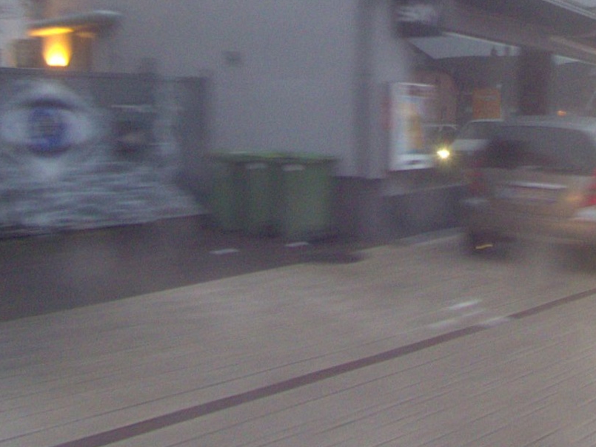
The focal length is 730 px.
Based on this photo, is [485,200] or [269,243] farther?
[269,243]

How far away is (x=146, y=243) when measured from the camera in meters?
8.96

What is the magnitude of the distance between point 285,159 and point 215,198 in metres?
1.45

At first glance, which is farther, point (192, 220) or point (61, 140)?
point (192, 220)

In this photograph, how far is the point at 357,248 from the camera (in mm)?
8555

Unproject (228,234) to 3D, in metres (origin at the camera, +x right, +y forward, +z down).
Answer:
(-0.88, 9.55, 0.13)

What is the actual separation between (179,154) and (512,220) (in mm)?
5024

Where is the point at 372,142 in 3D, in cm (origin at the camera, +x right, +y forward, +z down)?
(91, 894, -96)

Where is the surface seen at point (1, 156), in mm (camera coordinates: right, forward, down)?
(-3568, 9013, -786)

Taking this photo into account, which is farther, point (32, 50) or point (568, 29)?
point (32, 50)

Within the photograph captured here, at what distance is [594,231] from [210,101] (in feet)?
19.0

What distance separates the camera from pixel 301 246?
8.69 metres

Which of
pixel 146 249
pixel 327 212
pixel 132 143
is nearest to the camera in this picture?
pixel 146 249

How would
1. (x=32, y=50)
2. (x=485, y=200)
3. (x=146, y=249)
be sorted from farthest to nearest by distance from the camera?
(x=32, y=50)
(x=146, y=249)
(x=485, y=200)

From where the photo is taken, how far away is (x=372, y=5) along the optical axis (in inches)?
344

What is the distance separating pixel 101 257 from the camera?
816cm

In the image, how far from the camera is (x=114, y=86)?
9.81 metres

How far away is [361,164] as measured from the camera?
914cm

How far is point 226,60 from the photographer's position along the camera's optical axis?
10.5m

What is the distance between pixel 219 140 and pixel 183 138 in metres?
0.52

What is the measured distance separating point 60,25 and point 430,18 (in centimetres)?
719

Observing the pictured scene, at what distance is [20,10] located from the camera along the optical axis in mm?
5774

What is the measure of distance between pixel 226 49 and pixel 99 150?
7.47ft
